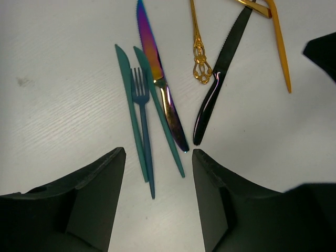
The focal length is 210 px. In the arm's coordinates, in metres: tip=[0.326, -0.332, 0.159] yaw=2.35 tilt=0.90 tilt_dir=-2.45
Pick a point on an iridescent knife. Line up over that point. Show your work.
Iridescent knife: at (157, 74)
Spot straight below the gripper: (151, 143)
Error right in the image: about 0.007 m
Error up in the image: about 0.092 m
Image right, in the arm's axes = (cos(yaw), sin(yaw)) = (cos(2.35), sin(2.35)) = (-0.703, 0.711)
Image up, in the arm's axes = (-sin(yaw), cos(yaw)) = (-0.711, -0.703)
Move = error right * image right + error up * image up = 0.007 * (-0.703, 0.711) + 0.092 * (-0.711, -0.703) = (-0.070, -0.060) m
New position = tip + move = (0.326, -0.332) + (-0.070, -0.060) = (0.256, -0.392) m
Distance to move = sqrt((-0.070)^2 + (-0.060)^2) = 0.092 m
Lined up to begin with (within 0.02 m)? 0.092 >= 0.02, so no
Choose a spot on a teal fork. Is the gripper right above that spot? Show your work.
Teal fork: at (143, 120)
Spot straight below the gripper: (151, 143)
Error right in the image: about -0.012 m
Error up in the image: about 0.031 m
Image right, in the arm's axes = (cos(yaw), sin(yaw)) = (cos(2.35), sin(2.35)) = (-0.703, 0.711)
Image up, in the arm's axes = (-sin(yaw), cos(yaw)) = (-0.711, -0.703)
Move = error right * image right + error up * image up = -0.012 * (-0.703, 0.711) + 0.031 * (-0.711, -0.703) = (-0.014, -0.030) m
New position = tip + move = (0.326, -0.332) + (-0.014, -0.030) = (0.312, -0.362) m
Distance to move = sqrt((-0.014)^2 + (-0.030)^2) = 0.033 m
Lined up (within 0.02 m)? 0.033 >= 0.02, so no
